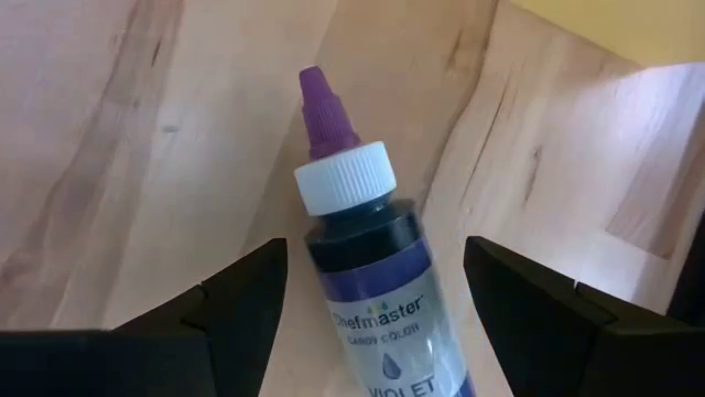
Test item: indicate whether the white cap is located left or right of the gripper.
=> Confirmed: left.
For alignment with the small dark bottle, what lateral step should the arm take? Measure in cm.
=> Close to 0.7 centimetres left.
Along the tool's up/down axis, how far is the white cap from the gripper's pointing line? Measure in cm.
=> Go 2.8 centimetres up.
